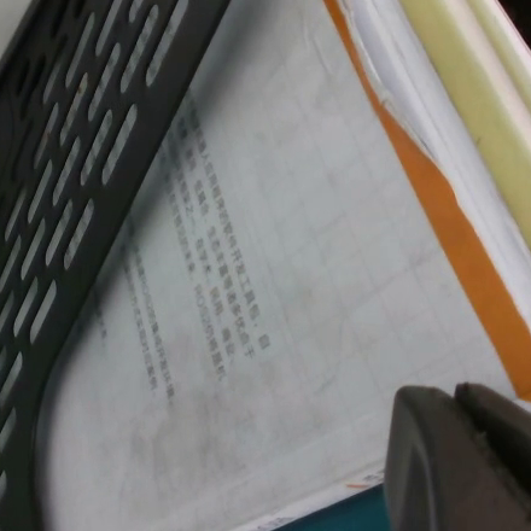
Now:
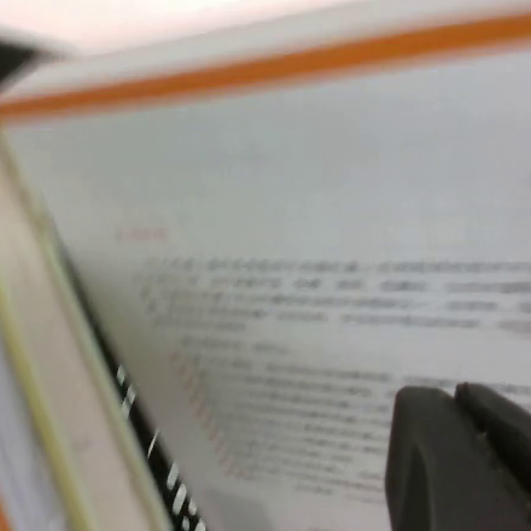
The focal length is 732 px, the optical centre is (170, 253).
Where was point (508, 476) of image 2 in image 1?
on the gripper
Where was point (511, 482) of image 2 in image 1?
on the gripper
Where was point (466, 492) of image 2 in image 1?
on the gripper
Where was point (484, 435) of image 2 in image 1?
on the gripper
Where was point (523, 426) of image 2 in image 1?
on the gripper
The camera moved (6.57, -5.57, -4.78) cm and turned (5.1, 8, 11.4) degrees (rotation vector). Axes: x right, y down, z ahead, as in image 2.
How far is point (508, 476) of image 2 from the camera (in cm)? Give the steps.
Same point in image 1: it moves with the camera, so can't triangulate
Depth ≈ 8.7 cm
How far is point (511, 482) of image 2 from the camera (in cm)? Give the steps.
Same point in image 1: it moves with the camera, so can't triangulate
Depth ≈ 8.5 cm
